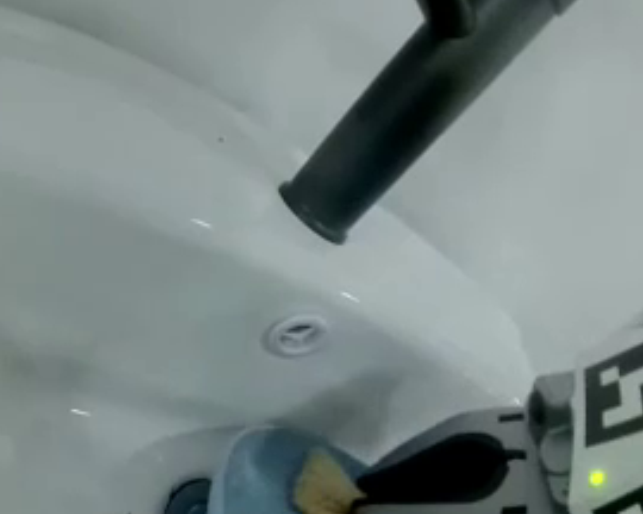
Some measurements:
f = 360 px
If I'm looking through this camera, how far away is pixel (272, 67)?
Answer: ~22.6 cm
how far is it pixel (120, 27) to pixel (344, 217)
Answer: ~16.7 cm
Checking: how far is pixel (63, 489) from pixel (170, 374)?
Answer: ~7.7 cm
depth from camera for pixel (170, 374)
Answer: ~15.6 cm
